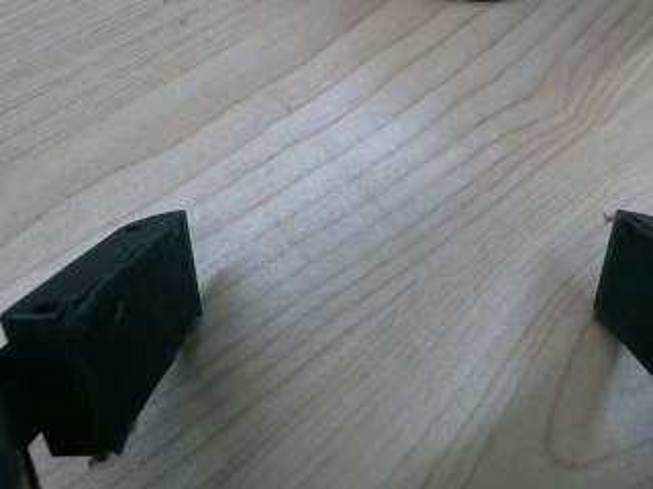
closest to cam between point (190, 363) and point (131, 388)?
point (131, 388)
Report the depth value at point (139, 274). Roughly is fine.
7cm
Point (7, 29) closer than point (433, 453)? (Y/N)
N
